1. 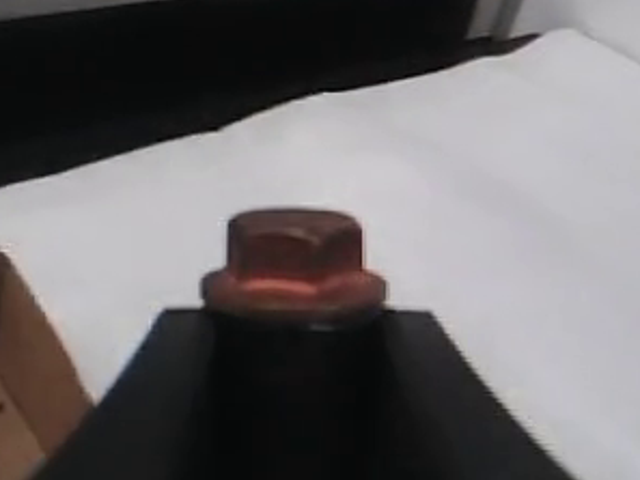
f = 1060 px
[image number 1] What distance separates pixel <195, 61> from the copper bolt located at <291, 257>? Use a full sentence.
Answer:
The straight-line distance between pixel <195, 61> and the copper bolt located at <291, 257> is 51.2 cm.
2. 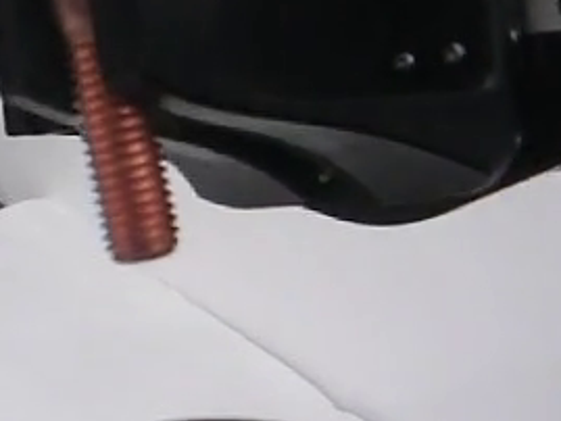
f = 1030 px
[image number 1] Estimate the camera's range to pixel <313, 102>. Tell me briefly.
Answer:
In camera coordinates, pixel <313, 102> has a depth of 62.0 cm.
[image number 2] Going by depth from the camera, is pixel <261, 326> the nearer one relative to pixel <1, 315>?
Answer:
no
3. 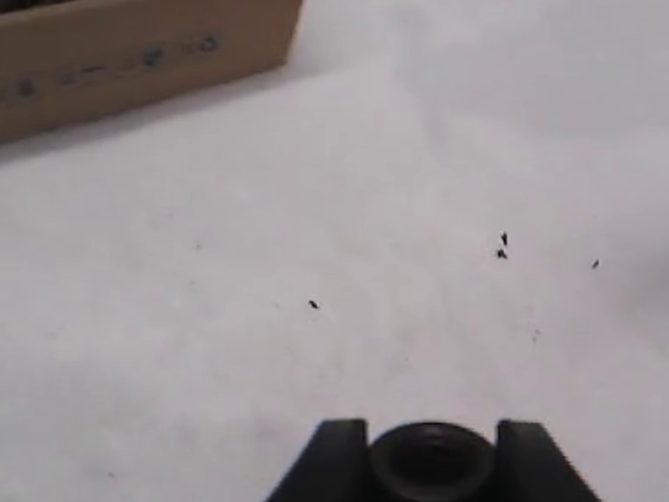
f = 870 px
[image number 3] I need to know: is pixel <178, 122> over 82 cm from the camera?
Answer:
no
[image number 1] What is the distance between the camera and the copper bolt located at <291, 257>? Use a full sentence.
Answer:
The z-distance from the camera to the copper bolt located at <291, 257> is 11.3 cm.
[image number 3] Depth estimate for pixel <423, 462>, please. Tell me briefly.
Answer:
Pixel <423, 462> sits 11.0 cm from the camera.
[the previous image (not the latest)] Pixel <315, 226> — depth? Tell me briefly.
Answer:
Along the camera's viewing axis, pixel <315, 226> is 79.2 cm out.
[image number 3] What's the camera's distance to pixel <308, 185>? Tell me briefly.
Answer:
Pixel <308, 185> is at a depth of 33.7 cm.
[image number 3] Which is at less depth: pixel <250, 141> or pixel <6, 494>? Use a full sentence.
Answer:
In the depth comparison of pixel <250, 141> and pixel <6, 494>, the closer one is pixel <6, 494>.
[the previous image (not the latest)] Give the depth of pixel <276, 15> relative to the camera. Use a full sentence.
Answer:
Relative to the camera, pixel <276, 15> sits at a depth of 14.9 cm.
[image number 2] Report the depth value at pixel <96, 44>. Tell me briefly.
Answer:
From the lens, pixel <96, 44> is about 14.6 cm away.
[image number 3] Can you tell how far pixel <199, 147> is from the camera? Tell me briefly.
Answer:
Measured from the camera, pixel <199, 147> is 33.6 cm away.
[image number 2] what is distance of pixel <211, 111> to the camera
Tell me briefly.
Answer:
The image puts pixel <211, 111> at a depth of 14.9 cm.
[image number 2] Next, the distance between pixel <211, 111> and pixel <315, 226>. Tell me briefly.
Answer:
The Euclidean distance from pixel <211, 111> to pixel <315, 226> measures 64.5 cm.
